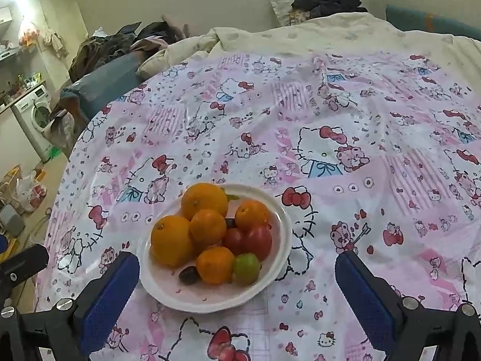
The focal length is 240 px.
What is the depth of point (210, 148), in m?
0.436
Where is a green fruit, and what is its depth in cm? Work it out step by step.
Position in the image: (247, 268)
Opposite edges: (233, 268), (260, 270)
Size in pixels = √((260 - 233)² + (270 - 268)²) = 27 px
Real size ≈ 2.8 cm
Depth = focal length · real size / size in pixels = 240 · 2.8 / 27 = 24.9 cm
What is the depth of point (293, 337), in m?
0.189
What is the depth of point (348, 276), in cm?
9.3
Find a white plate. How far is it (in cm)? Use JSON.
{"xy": [278, 234], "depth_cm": 27.9}
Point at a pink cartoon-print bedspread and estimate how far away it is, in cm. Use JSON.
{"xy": [382, 160], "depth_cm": 30.1}
